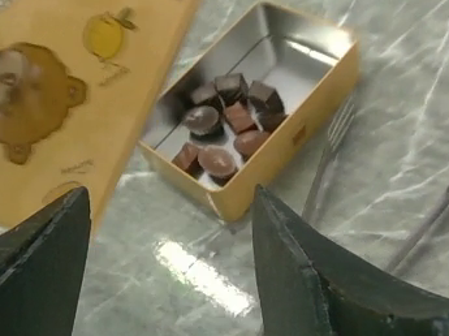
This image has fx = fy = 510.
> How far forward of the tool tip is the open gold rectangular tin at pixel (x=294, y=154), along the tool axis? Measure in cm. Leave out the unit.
18.9
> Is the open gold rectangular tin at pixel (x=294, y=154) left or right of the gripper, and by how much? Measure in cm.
9.6 right
